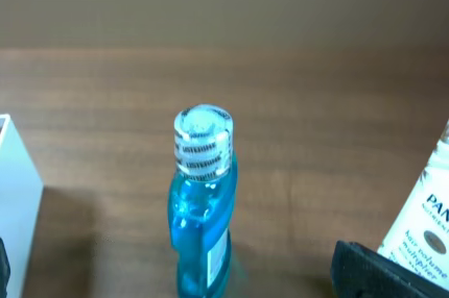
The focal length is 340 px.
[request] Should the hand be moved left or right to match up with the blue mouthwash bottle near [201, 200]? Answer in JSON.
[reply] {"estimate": "right"}
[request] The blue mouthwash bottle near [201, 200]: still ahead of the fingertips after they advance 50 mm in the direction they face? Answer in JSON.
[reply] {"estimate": true}
